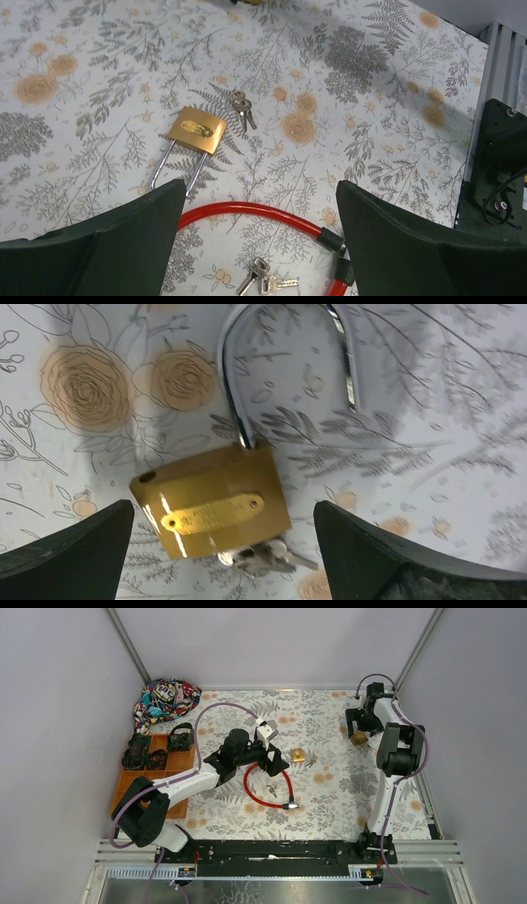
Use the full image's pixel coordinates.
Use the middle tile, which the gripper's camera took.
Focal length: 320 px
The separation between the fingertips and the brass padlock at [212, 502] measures 8 mm.
